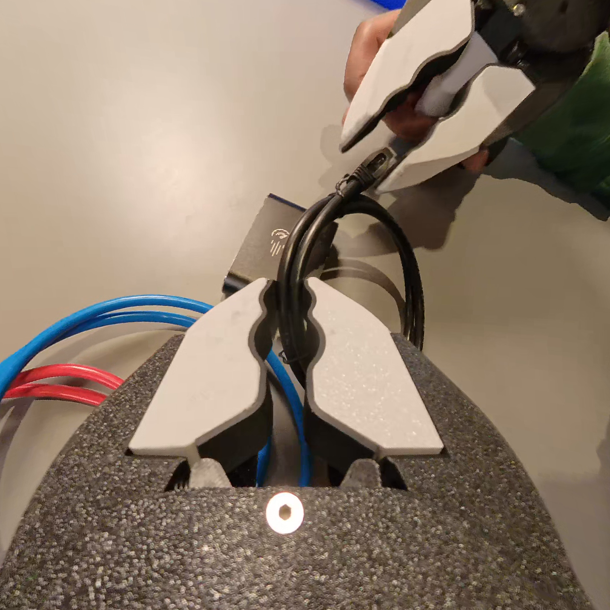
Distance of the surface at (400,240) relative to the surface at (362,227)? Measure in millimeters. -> 50 millimetres
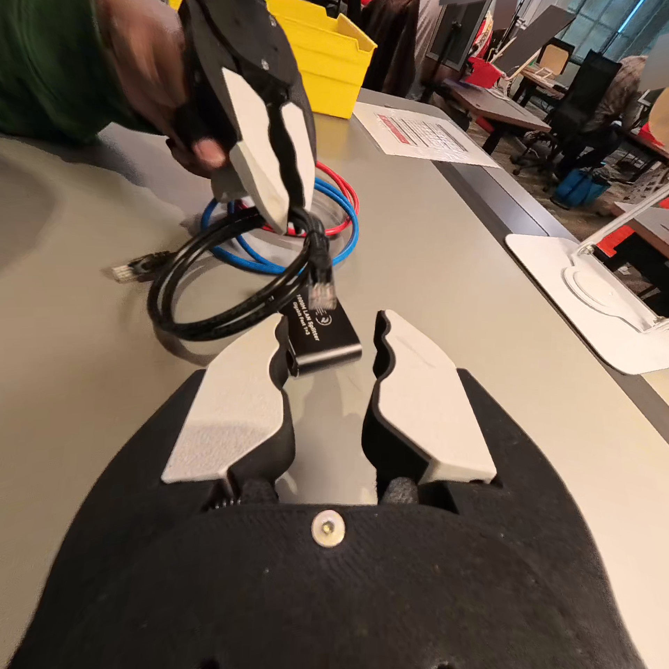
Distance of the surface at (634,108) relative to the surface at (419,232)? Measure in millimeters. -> 3906 millimetres
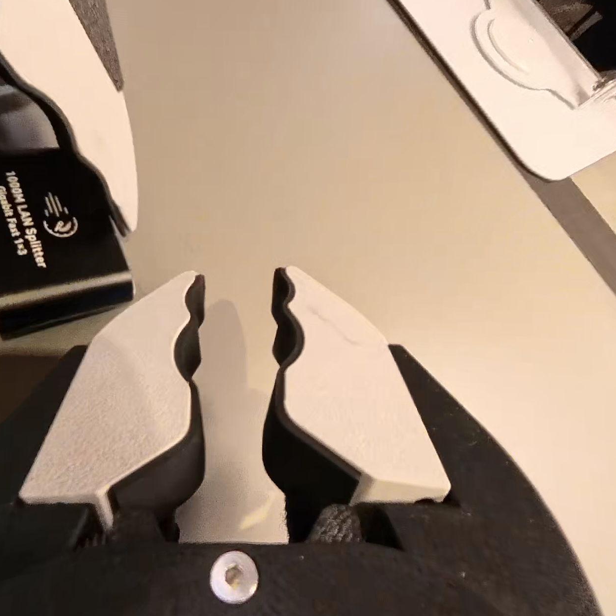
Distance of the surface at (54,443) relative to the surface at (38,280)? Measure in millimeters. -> 94 millimetres
